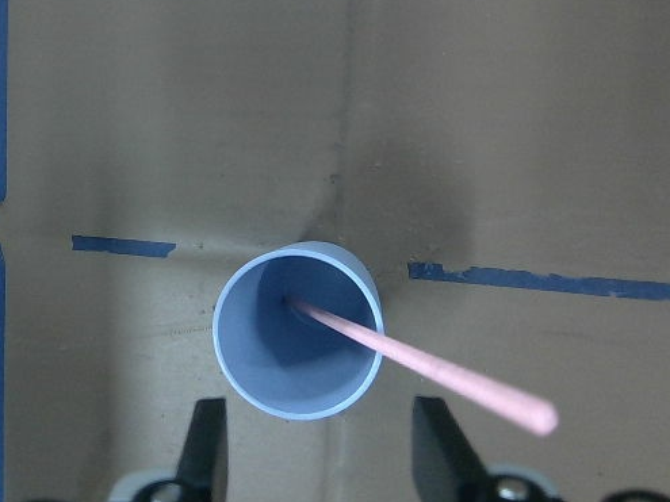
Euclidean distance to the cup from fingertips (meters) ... 0.178
